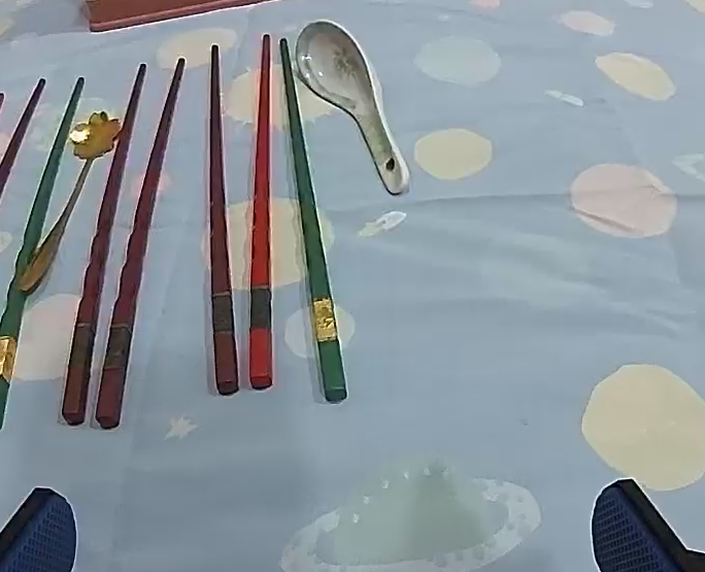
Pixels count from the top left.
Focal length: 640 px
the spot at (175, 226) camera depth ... 10.5 inches
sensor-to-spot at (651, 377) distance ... 8.0 inches
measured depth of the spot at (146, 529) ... 7.1 inches
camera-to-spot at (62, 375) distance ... 8.7 inches
